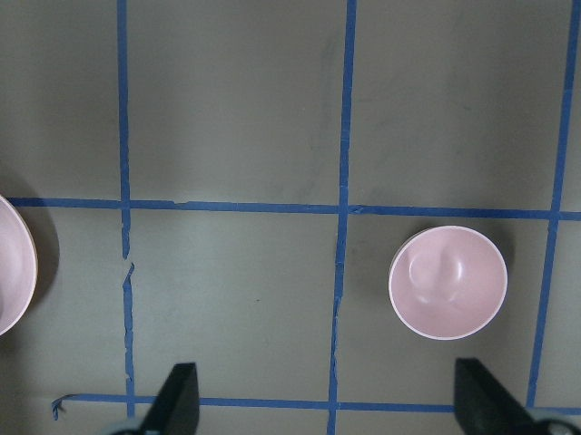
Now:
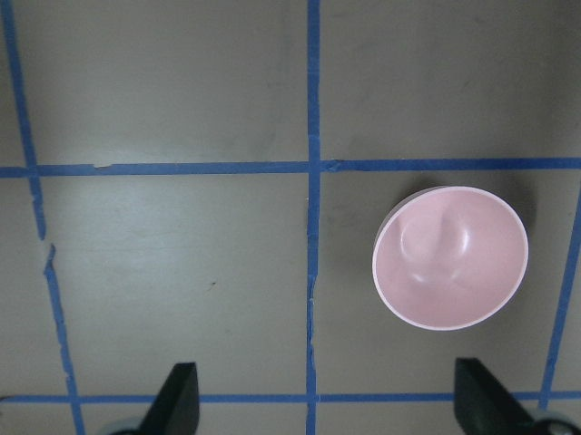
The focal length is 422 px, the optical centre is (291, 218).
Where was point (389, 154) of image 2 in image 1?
[401, 202]
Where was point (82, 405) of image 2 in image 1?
[136, 405]
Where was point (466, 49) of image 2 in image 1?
[457, 128]
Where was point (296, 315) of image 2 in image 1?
[323, 330]
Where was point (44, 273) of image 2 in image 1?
[123, 286]
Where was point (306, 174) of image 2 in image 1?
[336, 215]
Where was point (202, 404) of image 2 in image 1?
[239, 408]
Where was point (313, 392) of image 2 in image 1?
[334, 400]
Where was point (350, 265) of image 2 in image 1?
[368, 289]
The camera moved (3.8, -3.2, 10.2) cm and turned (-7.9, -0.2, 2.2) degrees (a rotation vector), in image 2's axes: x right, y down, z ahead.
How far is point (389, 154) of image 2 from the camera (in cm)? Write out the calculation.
In image 1: (401, 202)
Lens distortion: small
With the camera's turn undone = (401, 202) rotated by (7.9, 0.2, -2.2) degrees = (402, 139)
Disparity in y = 139 - 154 = -15 px
Pixels from centre = 139 - 218 = -79 px
Depth = (focal length * move down - pixels from centre * move ahead) / disparity = (422 * (-3.2) - (-79) * 10.2) / (-15) = (-1350.4 - (-805.8)) / (-15) = -544.6 / (-15) = 36.3 cm
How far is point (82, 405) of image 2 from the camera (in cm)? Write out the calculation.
In image 1: (136, 405)
Lens distortion: small
With the camera's turn undone = (136, 405) rotated by (7.9, 0.2, -2.2) degrees = (151, 344)
Disparity in x = 151 - 82 = 69 px
Pixels from centre = 151 - 291 = -140 px
Depth = (focal length * move right - pixels from centre * move ahead) / disparity = (422 * 3.8 - (-140) * 10.2) / 69 = (1603.6 - (-1428)) / 69 = 3031.6 / 69 = 43.9 cm
